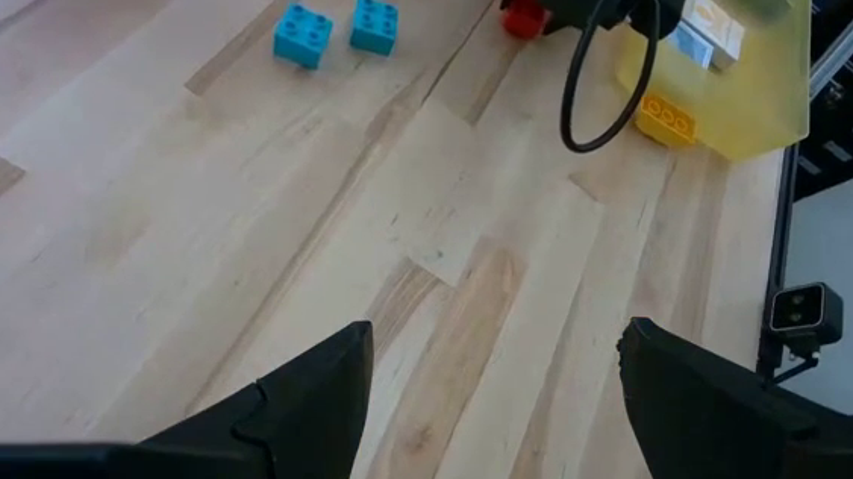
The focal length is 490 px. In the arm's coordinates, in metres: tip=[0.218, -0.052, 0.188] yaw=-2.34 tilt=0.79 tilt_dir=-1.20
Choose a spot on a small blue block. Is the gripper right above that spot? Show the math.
Small blue block: at (378, 15)
Where the gripper would land: (333, 396)
Gap right in the image ≈ 0.007 m
Gap up in the image ≈ 0.273 m
Image right, in the arm's axes = (cos(yaw), sin(yaw)) = (cos(-2.34), sin(-2.34)) = (-0.696, -0.718)
Image up, in the arm's axes = (-sin(yaw), cos(yaw)) = (0.718, -0.696)
Move = gap right × image right + gap up × image up = 0.007 × (-0.696, -0.718) + 0.273 × (0.718, -0.696) = (0.191, -0.195) m
Target = tip + move = (0.218, -0.052) + (0.191, -0.195) = (0.409, -0.247) m
Length of the move = √(0.191² + (-0.195)²) = 0.273 m
Lined up (within 0.02 m)? 0.273 ≥ 0.02, so no
